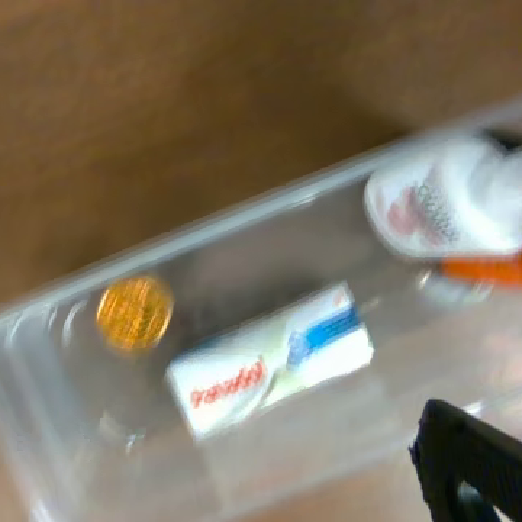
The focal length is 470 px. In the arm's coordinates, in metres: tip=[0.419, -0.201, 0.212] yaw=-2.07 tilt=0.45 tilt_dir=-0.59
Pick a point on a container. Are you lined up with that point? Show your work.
Container: at (108, 461)
Going straight down, the gripper lands at: (178, 308)
Offset right in the image ≈ -0.046 m
Offset up in the image ≈ -0.105 m
Image right, in the arm's axes = (cos(yaw), sin(yaw)) = (cos(-2.07), sin(-2.07)) = (-0.479, -0.878)
Image up, in the arm's axes = (-sin(yaw), cos(yaw)) = (0.878, -0.479)
Move = offset right × image right + offset up × image up = -0.046 × (-0.479, -0.878) + (-0.105) × (0.878, -0.479) = (-0.070, 0.091) m
Target = tip + move = (0.419, -0.201) + (-0.070, 0.091) = (0.349, -0.110) m
Distance to move = √((-0.070)² + 0.091²) = 0.115 m
Lined up (within 0.02 m)? 0.115 ≥ 0.02, so no
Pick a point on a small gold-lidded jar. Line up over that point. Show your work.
Small gold-lidded jar: at (137, 303)
Going straight down, the gripper lands at: (178, 308)
Offset right in the image ≈ -0.024 m
Offset up in the image ≈ 0.009 m
Image right, in the arm's axes = (cos(yaw), sin(yaw)) = (cos(-2.07), sin(-2.07)) = (-0.479, -0.878)
Image up, in the arm's axes = (-sin(yaw), cos(yaw)) = (0.878, -0.479)
Move = offset right × image right + offset up × image up = -0.024 × (-0.479, -0.878) + 0.009 × (0.878, -0.479) = (0.019, 0.017) m
Target = tip + move = (0.419, -0.201) + (0.019, 0.017) = (0.438, -0.184) m
Distance to move = √(0.019² + 0.017²) = 0.025 m
Lined up before the move (within 0.02 m)? 0.025 ≥ 0.02, so no
